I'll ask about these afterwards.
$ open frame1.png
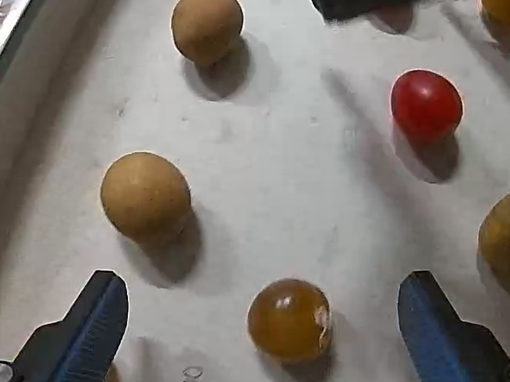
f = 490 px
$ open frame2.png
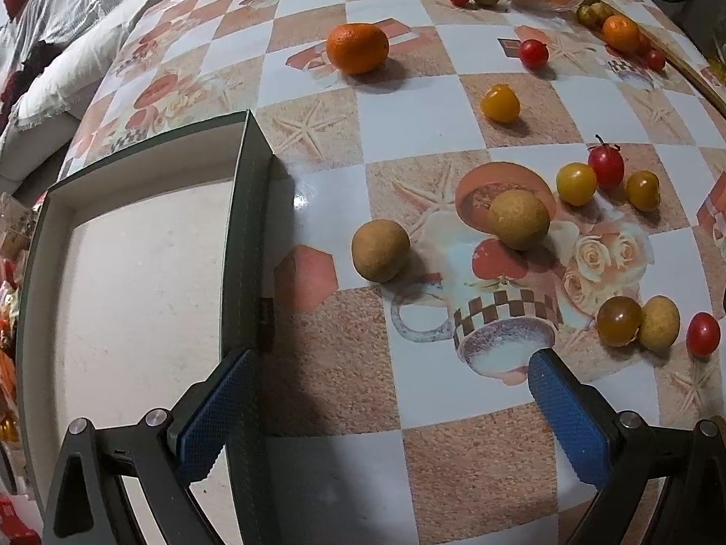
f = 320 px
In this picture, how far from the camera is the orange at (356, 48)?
0.163 m
